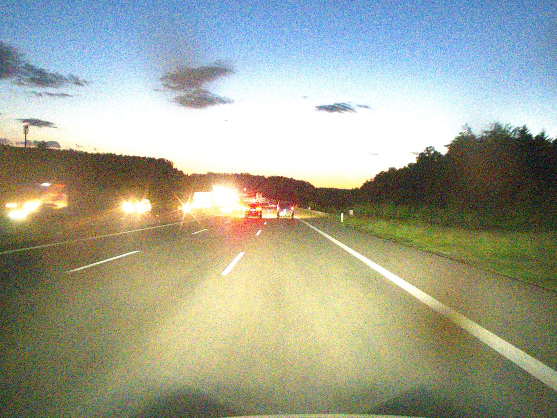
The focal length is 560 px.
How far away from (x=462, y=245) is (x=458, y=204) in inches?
1113

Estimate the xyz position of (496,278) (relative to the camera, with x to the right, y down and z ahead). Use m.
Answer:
(5.13, 1.55, 13.02)

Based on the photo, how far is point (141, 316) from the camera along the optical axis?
26.3 feet

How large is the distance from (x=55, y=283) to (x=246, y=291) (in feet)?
12.6

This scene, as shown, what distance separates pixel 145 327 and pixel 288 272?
6666mm

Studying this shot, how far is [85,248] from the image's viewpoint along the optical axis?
1997 centimetres

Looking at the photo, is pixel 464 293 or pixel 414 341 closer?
pixel 414 341

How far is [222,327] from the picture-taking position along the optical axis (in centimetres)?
732

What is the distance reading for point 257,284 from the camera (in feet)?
37.7

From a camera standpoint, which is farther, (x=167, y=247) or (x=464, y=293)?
(x=167, y=247)

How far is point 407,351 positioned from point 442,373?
27.1 inches

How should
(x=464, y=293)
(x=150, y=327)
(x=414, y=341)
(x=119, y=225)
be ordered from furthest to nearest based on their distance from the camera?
(x=119, y=225), (x=464, y=293), (x=150, y=327), (x=414, y=341)

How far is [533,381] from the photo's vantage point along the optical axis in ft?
16.7

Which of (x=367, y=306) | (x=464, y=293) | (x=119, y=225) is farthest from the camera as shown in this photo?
(x=119, y=225)

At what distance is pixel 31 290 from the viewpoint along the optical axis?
402 inches

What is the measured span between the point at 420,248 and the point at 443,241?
3.96 metres

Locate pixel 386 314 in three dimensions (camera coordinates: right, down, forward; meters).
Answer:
(1.60, 1.49, 8.28)

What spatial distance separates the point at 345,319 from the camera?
25.8 feet

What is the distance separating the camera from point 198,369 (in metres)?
5.44

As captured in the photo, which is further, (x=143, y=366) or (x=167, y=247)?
(x=167, y=247)

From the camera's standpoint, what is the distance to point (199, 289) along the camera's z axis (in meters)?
10.7

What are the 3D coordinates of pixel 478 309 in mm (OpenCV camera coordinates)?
(3228, 1540, 8968)

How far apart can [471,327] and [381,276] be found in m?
5.66
